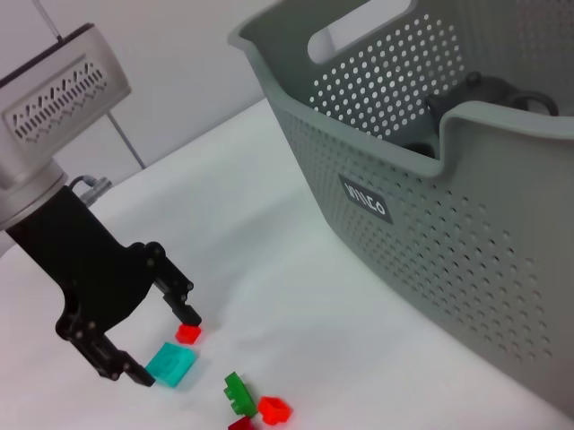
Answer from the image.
Of the spot at pixel x=280, y=196 and the teal block near x=171, y=364, which is a longer way from the camera? spot at pixel x=280, y=196
Estimate the distance that separates the spot at pixel x=280, y=196 and the teal block near x=171, y=364. Give it in m. 0.224
How far away from the viewer does the small red block near x=186, y=334 sit (m)? 0.447
Range to the spot at pixel x=92, y=305 (m)? 0.351
Report the depth value at the spot at pixel x=196, y=366. Give it in m. 0.428
Work out how far the spot at pixel x=415, y=210 is from the camera's viewpoint. Give it in m. 0.280
